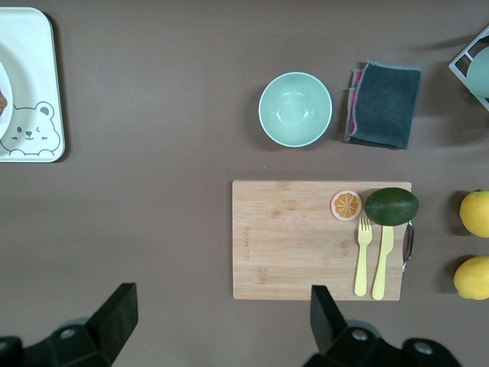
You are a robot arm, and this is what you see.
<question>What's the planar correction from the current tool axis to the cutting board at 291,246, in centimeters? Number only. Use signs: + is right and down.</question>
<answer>10.1, 10.5</answer>
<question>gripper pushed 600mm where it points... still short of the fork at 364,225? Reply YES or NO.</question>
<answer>NO.</answer>
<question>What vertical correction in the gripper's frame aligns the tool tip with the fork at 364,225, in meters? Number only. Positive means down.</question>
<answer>0.061</answer>
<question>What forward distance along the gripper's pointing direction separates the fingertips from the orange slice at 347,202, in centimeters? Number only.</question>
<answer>37.8</answer>
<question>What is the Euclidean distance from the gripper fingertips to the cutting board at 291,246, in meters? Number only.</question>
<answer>0.419</answer>
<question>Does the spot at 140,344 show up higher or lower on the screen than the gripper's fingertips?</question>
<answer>Lower.</answer>
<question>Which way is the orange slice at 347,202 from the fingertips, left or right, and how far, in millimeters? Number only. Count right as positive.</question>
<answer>200</answer>
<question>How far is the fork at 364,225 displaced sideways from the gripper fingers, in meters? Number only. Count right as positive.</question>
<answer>0.233</answer>
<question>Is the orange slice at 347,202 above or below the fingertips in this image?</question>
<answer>Above.</answer>
